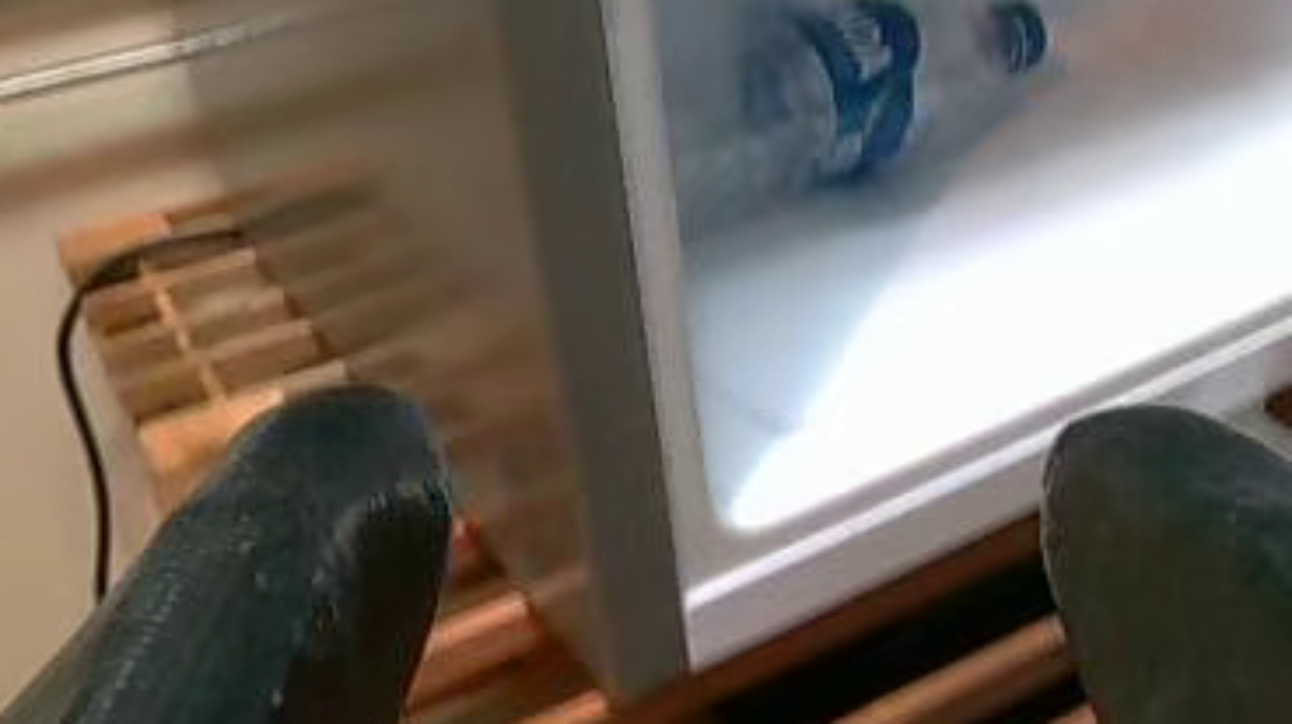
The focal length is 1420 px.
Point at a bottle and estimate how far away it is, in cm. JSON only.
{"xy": [849, 99], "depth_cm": 51.1}
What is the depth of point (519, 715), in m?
0.39
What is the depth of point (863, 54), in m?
0.51
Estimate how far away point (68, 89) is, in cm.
65.3
